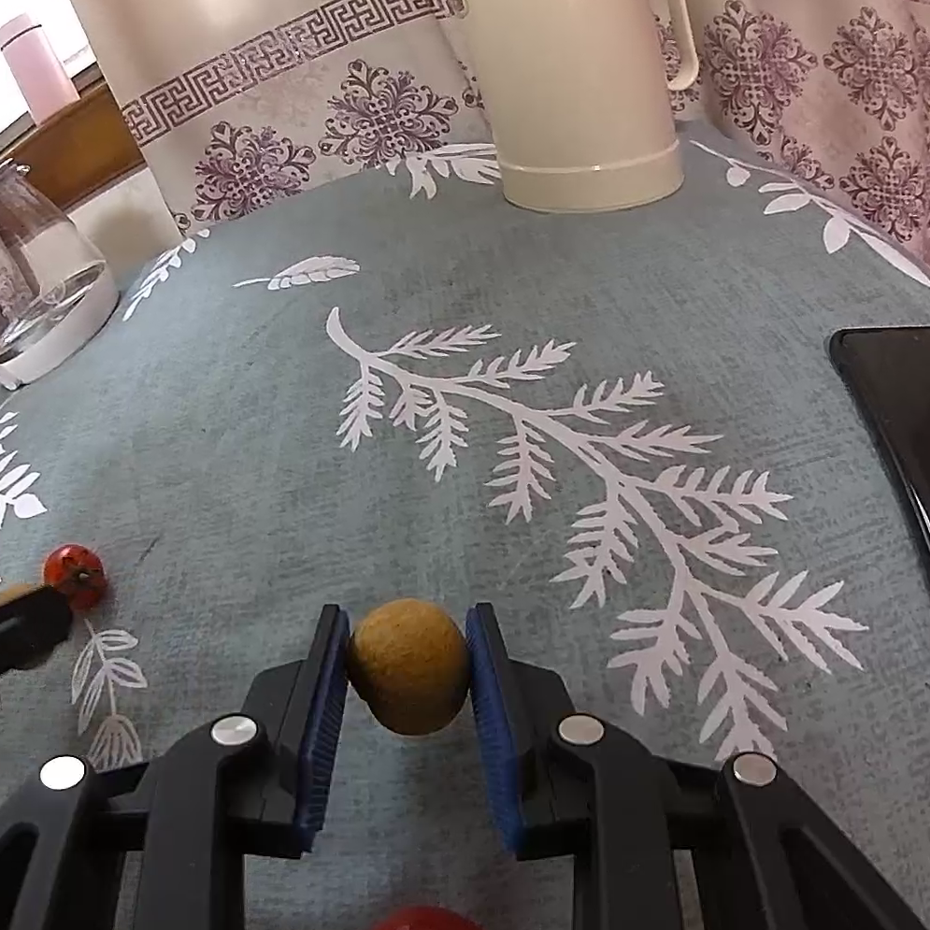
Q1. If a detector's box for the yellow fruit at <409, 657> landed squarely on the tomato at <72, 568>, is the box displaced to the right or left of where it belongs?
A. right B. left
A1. B

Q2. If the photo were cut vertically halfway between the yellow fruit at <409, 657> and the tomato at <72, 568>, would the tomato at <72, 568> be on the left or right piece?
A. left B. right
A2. A

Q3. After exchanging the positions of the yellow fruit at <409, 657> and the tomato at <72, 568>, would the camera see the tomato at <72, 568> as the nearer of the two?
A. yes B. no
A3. A

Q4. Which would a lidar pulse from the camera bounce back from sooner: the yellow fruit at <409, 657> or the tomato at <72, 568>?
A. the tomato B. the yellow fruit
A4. B

